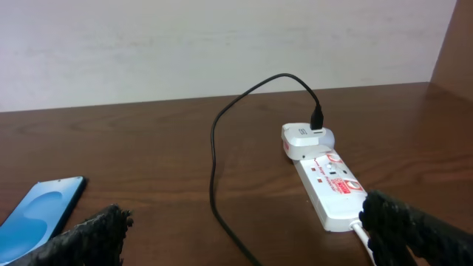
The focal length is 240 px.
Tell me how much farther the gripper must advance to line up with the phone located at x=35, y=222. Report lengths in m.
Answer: approx. 0.144 m
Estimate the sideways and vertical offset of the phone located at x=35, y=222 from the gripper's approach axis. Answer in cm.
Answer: 24.4 cm to the left, 15.0 cm down
